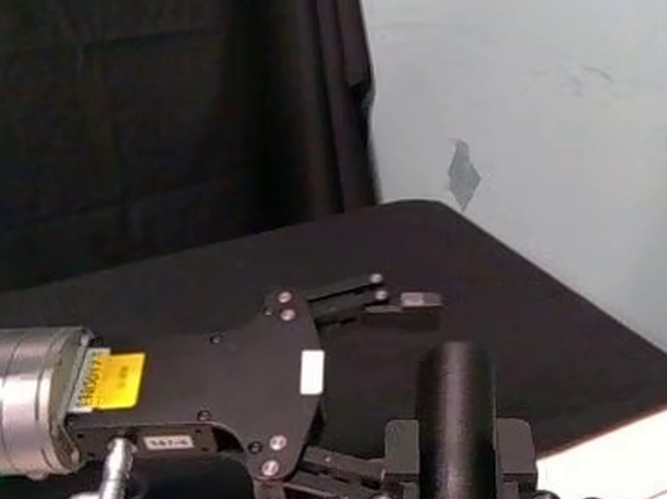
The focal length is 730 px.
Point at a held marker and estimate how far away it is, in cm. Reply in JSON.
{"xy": [459, 407], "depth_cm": 15.2}
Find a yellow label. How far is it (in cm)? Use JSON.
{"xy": [117, 372], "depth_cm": 28.2}
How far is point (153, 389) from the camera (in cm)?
27.8
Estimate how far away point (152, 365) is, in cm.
28.5
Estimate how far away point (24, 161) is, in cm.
82.2
